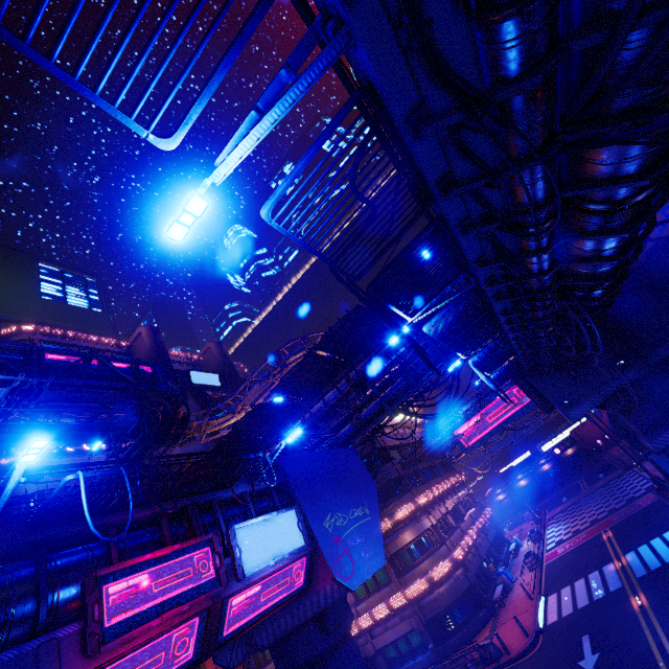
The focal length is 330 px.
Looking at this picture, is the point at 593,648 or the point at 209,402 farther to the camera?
the point at 209,402

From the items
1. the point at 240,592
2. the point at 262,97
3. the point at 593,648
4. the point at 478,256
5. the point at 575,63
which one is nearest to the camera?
the point at 262,97

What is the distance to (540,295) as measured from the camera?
1113cm

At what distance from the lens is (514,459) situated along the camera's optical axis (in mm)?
44250

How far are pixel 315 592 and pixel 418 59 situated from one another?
55.2ft

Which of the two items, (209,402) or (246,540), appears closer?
(246,540)

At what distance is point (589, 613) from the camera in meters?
18.2

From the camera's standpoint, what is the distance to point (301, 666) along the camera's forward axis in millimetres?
14188

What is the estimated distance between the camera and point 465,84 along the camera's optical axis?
4117mm

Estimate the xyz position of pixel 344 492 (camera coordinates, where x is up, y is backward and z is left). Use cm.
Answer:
(-831, -1756, -52)

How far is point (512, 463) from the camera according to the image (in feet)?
145

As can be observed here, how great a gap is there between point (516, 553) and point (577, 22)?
44157 millimetres

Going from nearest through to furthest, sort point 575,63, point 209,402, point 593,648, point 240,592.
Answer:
1. point 575,63
2. point 240,592
3. point 593,648
4. point 209,402

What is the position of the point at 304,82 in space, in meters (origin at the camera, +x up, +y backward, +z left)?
(2.85, -3.78, 0.34)

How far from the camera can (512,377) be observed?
29.4 metres

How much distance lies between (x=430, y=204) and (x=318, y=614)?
56.7ft

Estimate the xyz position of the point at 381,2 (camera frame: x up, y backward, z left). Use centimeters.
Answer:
(343, -345, -48)

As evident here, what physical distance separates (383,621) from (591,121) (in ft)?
112

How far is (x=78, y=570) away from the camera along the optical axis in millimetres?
8234

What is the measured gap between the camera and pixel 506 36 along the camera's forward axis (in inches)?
143

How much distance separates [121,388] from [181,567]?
13025mm

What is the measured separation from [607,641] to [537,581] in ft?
39.5

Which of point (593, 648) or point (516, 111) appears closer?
point (516, 111)
